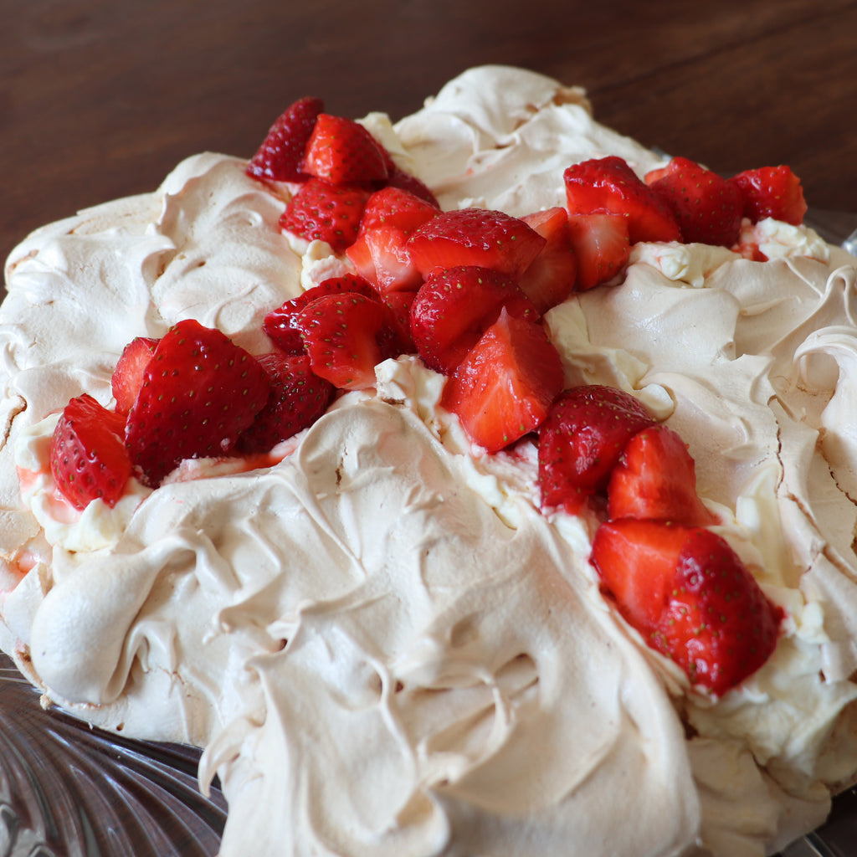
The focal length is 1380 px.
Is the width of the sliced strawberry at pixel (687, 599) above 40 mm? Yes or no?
no
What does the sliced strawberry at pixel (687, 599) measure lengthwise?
about 34 mm
